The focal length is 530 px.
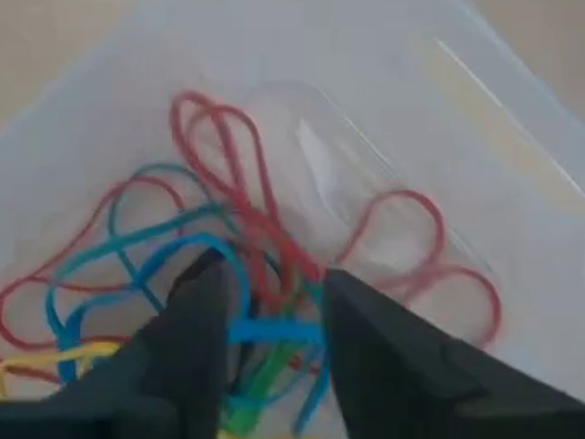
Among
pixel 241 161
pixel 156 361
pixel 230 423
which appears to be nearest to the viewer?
pixel 156 361

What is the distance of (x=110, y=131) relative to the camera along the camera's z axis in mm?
179

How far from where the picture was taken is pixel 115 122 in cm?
17.9

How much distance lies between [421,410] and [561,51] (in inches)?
6.44

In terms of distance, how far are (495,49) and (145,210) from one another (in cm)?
13.0

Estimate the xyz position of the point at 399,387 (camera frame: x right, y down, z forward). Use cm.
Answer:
(1.4, 2.3, 7.4)

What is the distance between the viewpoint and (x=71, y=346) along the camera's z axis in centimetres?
17.3

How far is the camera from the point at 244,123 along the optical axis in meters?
0.18

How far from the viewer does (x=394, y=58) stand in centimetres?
18.6

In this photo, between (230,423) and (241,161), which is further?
(241,161)

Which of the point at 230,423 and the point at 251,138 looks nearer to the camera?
the point at 230,423

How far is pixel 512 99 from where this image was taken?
0.19 meters

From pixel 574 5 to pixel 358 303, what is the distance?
0.16 m

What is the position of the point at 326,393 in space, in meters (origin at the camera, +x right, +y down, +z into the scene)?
(0.011, 0.058, 0.179)

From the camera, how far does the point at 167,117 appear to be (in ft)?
0.59

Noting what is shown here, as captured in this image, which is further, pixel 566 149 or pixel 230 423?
pixel 566 149

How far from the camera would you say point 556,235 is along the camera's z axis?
0.19 meters

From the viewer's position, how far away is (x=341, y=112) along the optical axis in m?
0.18

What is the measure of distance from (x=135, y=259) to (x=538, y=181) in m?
0.14

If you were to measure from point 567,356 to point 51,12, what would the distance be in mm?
211

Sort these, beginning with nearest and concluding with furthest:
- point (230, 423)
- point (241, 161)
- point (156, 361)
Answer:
1. point (156, 361)
2. point (230, 423)
3. point (241, 161)

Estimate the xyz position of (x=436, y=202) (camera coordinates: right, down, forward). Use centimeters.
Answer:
(4.7, -0.6, 18.4)

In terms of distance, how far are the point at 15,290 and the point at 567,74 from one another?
201 millimetres
